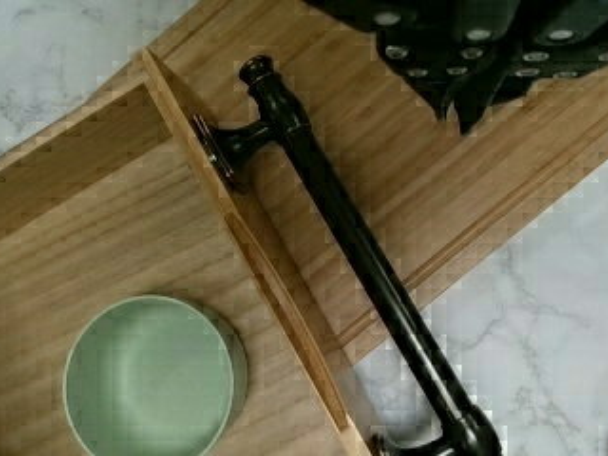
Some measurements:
Point to a black handle, then give the depth in cm. -> (358, 251), 35.4 cm
